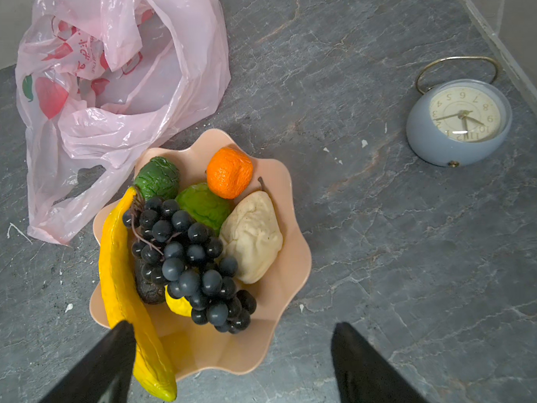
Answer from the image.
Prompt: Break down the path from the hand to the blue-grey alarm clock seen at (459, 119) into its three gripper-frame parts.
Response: Move 24.1 centimeters to the right, 1.9 centimeters up and 21.1 centimeters forward.

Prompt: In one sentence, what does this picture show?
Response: A wavy-edged peach dish filled with fruit-like items sits on a grey marbled surface, with a plastic bag and a small clock nearby.

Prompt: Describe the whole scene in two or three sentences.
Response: A peach-coloured dish with a wavy rim holds a bunch of dark grapes, a long yellow item, a small orange fruit, and some green and cream-coloured pieces, all looking like fruit or vegetables. A crumpled pinkish plastic bag lies at the upper left, and a rounded blue-grey clock with a brass-coloured handle is at the upper right. The surface is grey with marble-like veins, and two dark gripper fingers show at the bottom edge.

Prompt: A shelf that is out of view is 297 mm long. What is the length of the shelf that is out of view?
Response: 297 mm

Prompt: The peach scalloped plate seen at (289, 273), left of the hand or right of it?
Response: I'd say right.

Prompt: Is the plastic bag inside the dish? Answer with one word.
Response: No

